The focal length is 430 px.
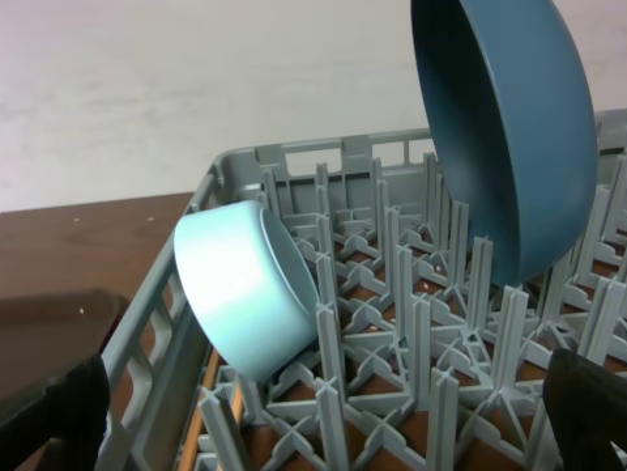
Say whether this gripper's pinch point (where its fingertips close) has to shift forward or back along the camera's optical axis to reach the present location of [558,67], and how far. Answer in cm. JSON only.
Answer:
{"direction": "forward", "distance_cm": 7.9}

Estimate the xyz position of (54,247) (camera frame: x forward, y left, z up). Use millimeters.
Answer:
(531, 319, -15)

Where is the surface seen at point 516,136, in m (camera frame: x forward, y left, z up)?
(0.171, -0.084, 0.041)

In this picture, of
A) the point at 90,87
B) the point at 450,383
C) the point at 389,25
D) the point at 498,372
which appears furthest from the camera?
the point at 90,87

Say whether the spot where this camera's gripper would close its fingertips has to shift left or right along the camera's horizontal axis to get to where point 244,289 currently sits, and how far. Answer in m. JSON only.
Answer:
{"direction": "left", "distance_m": 0.040}

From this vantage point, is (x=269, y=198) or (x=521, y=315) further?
(x=269, y=198)

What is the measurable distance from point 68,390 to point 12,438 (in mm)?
13

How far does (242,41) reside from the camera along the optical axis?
532 mm

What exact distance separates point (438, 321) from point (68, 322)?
32.8 cm

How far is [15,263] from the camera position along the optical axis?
19.95 inches

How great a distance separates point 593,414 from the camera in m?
0.062

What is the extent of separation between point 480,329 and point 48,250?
0.499 meters

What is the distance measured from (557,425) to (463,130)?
0.295m

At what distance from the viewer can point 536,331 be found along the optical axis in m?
0.295

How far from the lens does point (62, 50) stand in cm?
53.8

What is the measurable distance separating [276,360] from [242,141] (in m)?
0.409

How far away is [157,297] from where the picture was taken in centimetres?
26.0

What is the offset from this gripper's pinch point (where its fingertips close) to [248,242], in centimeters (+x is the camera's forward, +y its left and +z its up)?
(14.0, 3.9, 3.0)

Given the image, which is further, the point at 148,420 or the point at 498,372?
the point at 498,372

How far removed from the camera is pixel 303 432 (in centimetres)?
25.2

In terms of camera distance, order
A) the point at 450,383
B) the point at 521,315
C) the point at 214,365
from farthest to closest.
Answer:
1. the point at 214,365
2. the point at 521,315
3. the point at 450,383

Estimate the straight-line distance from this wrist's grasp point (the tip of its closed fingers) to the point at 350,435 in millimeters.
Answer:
188

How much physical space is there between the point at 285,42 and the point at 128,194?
0.316m

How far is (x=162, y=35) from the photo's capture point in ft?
1.737

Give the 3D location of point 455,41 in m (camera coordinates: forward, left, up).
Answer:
(0.294, -0.100, 0.137)

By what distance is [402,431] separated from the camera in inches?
10.08

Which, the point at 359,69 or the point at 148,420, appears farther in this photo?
the point at 359,69
